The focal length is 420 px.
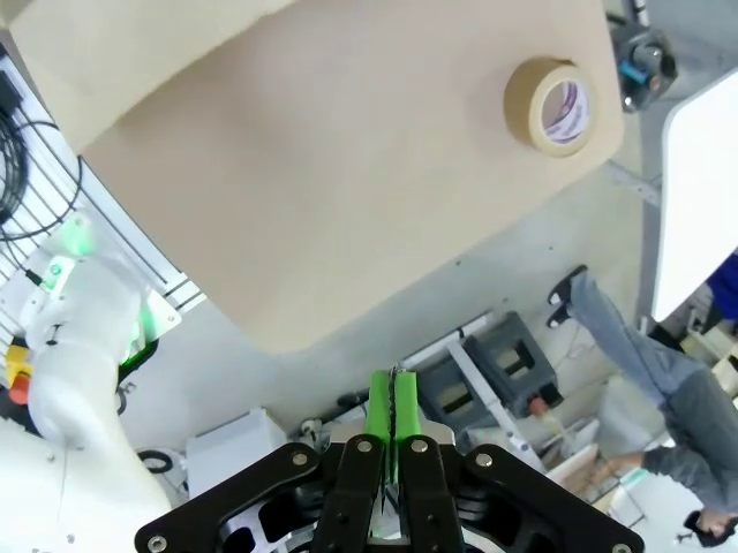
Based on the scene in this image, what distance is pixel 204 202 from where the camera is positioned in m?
0.392

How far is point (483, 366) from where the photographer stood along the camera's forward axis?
78.59 inches

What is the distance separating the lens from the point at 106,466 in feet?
1.044

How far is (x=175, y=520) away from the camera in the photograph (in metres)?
0.075

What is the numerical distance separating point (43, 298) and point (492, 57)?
0.673 meters

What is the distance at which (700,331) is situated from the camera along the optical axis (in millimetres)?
2492

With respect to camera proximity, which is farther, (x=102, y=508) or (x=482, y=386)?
(x=482, y=386)

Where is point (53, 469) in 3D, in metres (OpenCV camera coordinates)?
(-0.275, 0.160, 0.264)

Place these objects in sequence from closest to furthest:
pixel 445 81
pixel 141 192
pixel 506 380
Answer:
pixel 141 192, pixel 445 81, pixel 506 380

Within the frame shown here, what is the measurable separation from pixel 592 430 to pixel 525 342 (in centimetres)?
209.4

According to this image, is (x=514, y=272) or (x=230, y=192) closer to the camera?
(x=230, y=192)

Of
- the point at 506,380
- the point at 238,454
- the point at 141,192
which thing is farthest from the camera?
the point at 506,380

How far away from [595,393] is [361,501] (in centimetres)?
377.3

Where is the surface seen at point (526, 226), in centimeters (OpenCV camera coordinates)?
(69.7, -26.6, 178.8)

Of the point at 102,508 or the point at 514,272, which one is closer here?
the point at 102,508

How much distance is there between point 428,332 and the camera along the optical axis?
6.488ft

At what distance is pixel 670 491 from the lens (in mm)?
2614

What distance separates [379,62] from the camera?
36.7 cm

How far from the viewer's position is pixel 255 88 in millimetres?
346

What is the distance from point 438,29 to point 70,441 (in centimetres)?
55.5

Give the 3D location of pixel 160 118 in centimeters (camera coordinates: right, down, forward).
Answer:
(-19.2, -15.3, 33.0)

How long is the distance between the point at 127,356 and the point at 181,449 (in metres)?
1.717

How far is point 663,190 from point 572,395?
2.807 meters
